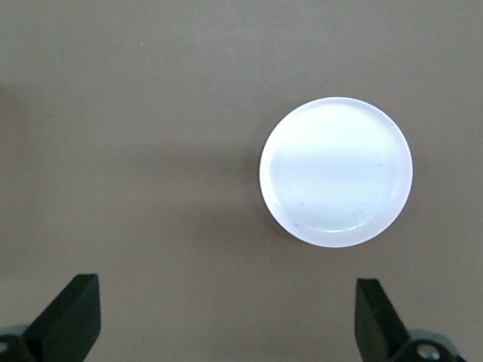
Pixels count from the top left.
**Question:** Along the approach direction, how far must the gripper still advance to reach the empty white plate @ (x=336, y=174), in cm? Number only.
**Answer:** 37.7

**Question:** distance left right from fingers to the empty white plate @ (x=336, y=174), in cm? Number only. Use signs: + is left.
**Answer:** -11.0

